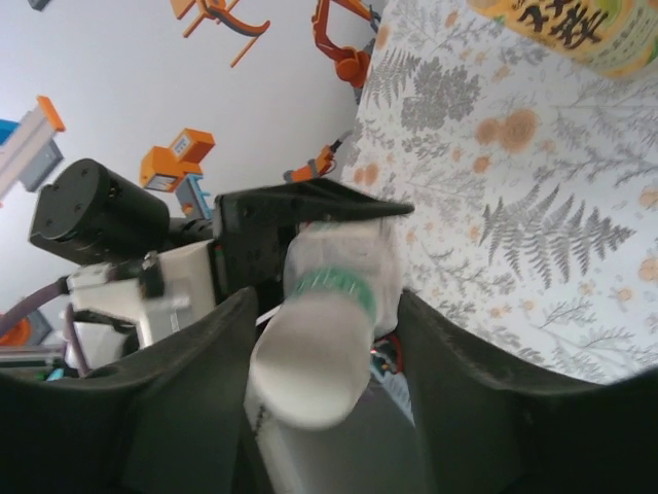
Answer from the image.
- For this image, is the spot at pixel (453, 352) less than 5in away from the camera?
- yes
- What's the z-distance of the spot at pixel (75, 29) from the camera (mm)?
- roughly 585mm
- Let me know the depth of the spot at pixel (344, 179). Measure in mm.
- roughly 765mm
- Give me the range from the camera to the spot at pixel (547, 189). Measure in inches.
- roughly 15.8in
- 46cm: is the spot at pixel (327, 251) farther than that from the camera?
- no
